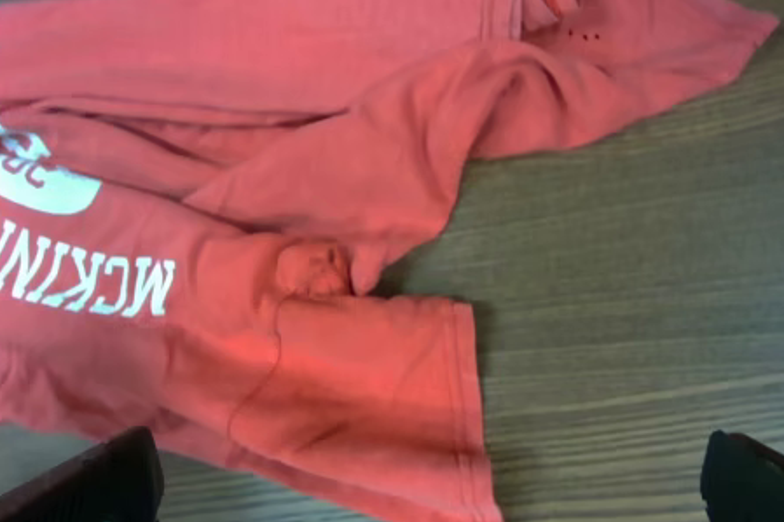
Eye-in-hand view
Seen from the wrist camera, the red cloth seen at (187, 145) is offset from the fingertips by 6.0 inches to the left.
Depth-wise, along the approach, the red cloth seen at (187, 145) lies in front of the fingers by 10.1 inches.
